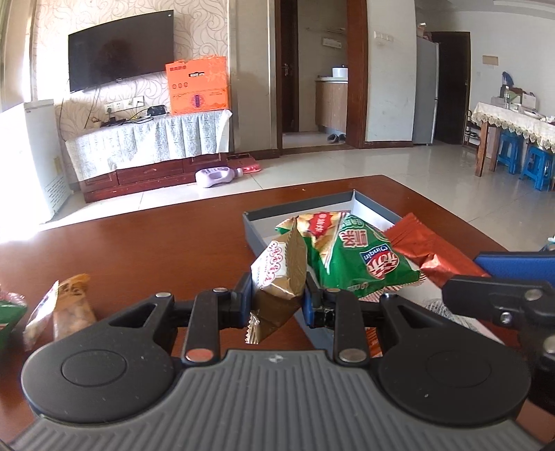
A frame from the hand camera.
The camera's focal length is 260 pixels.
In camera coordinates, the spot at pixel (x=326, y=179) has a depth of 79.8 inches.
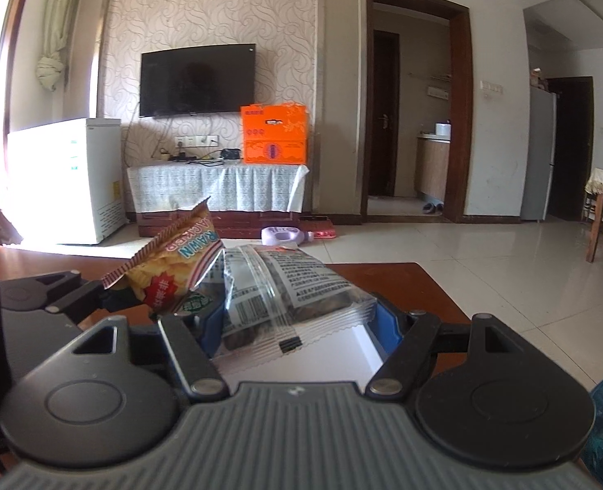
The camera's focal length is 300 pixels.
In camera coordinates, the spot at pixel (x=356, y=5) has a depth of 79.5 inches.
